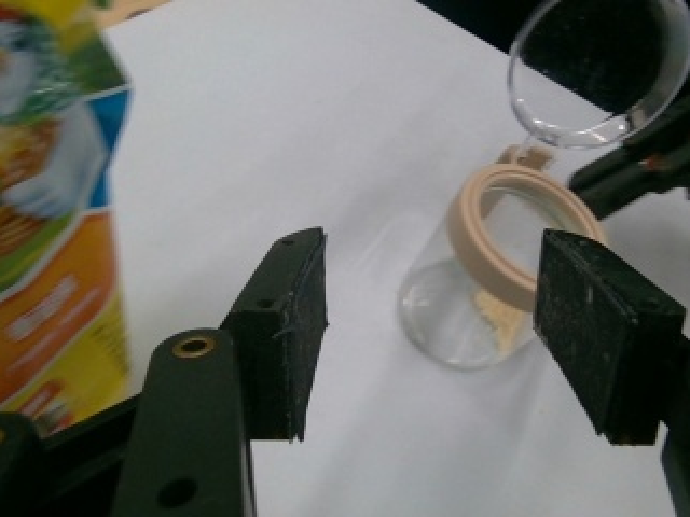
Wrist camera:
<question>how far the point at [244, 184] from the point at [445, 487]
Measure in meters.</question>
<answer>0.212 meters.</answer>
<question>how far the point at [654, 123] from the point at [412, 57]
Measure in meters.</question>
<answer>0.240 meters.</answer>
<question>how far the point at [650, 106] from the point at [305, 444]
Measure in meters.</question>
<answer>0.232 meters.</answer>
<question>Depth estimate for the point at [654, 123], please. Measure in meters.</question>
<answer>0.256 meters.</answer>
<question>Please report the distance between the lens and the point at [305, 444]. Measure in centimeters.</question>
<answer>22.7 centimeters.</answer>
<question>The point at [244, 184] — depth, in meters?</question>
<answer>0.305 meters.</answer>
